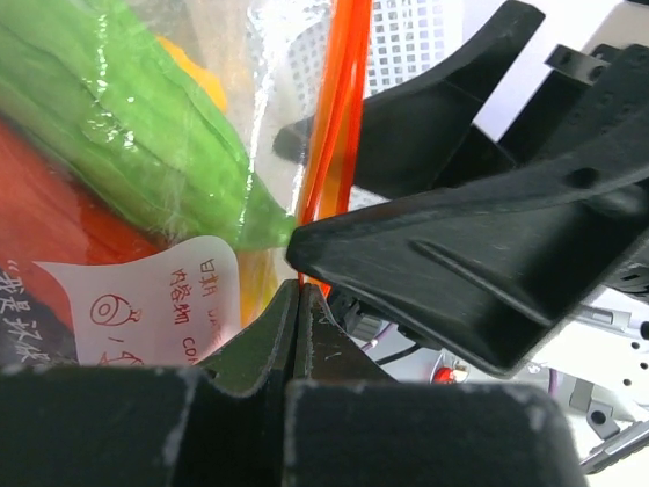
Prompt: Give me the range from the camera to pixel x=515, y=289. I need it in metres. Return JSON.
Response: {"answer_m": 0.138}

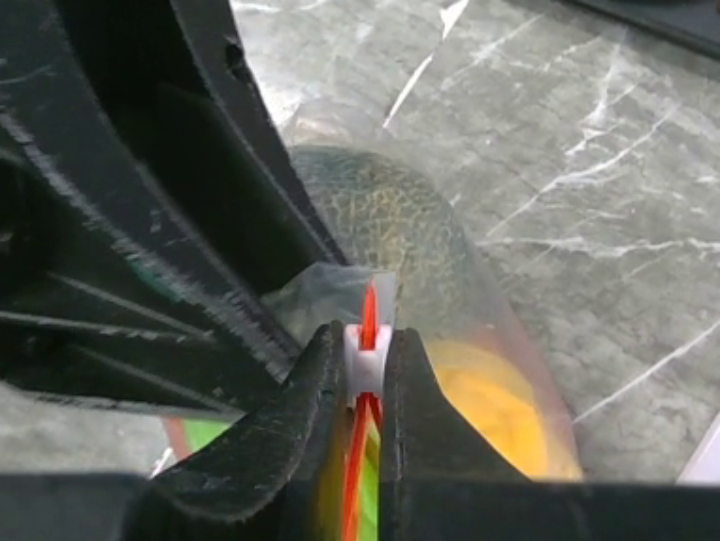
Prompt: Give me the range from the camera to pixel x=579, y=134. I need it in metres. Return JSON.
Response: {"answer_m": 0.381}

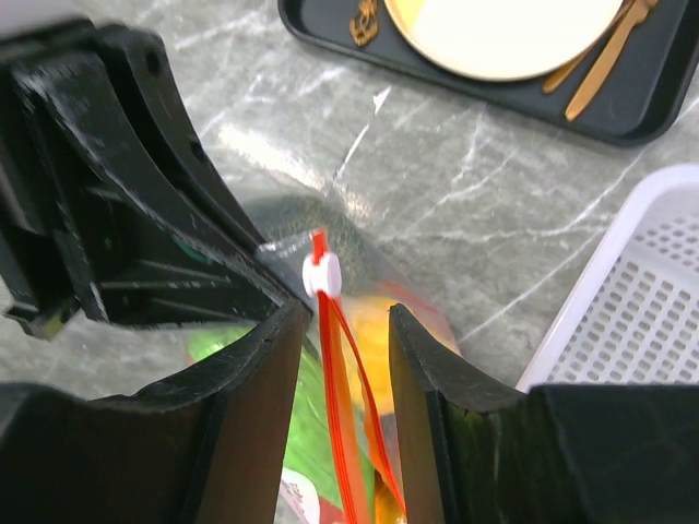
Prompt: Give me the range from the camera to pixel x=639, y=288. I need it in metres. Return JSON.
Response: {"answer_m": 0.354}

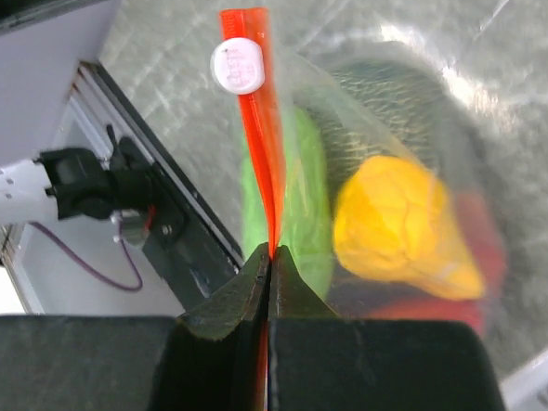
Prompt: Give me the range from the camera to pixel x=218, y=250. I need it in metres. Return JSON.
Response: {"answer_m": 0.494}

